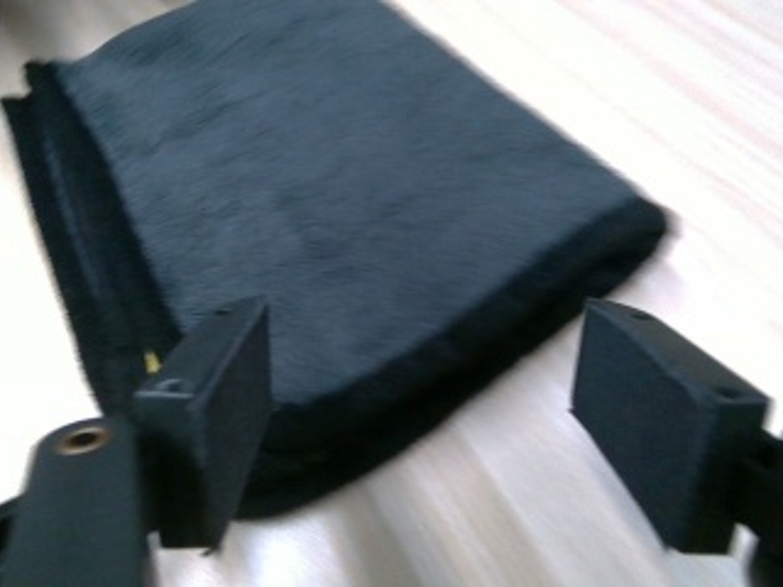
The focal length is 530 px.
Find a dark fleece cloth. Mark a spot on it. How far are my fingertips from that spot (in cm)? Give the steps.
Where the fingertips would meet: at (413, 324), depth ~ 11.2 cm
Dark fleece cloth: at (272, 152), depth ~ 18.2 cm
Ahead = object depth - fingertip depth = 18.2 - 11.2 = 7.0 cm
Right of the fingertips ~ -4.2 cm
Down from the fingertips ~ -5.5 cm
Distance = sqrt(ahead**2 + right**2 + down**2) = sqrt(7.0**2 + (-4.2)**2 + (-5.5)**2) = 9.8 cm
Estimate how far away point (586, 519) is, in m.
0.124
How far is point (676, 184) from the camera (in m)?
0.176
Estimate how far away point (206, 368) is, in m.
0.072
